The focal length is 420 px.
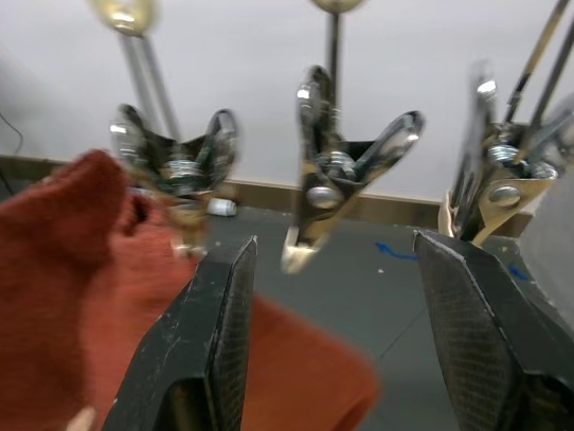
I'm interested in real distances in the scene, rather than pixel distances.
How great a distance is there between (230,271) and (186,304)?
0.037 feet

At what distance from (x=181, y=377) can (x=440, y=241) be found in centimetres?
6.1

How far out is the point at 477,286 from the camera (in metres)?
0.072

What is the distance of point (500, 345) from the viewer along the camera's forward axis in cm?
6.3

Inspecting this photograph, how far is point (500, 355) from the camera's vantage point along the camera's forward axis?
2.47 inches

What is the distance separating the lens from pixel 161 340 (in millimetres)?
66

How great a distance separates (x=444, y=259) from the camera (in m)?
0.087

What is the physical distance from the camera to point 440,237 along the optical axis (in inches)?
3.82

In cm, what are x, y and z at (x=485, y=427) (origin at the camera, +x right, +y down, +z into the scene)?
(3.2, 3.4, 6.7)

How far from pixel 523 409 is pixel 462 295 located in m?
0.021

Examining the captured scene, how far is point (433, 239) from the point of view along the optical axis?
3.76 inches

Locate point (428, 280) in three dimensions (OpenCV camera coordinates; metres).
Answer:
(0.033, 0.015, 0.097)

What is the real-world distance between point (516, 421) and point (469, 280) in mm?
23

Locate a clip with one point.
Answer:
[174, 162]

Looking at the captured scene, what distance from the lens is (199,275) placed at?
3.09 inches
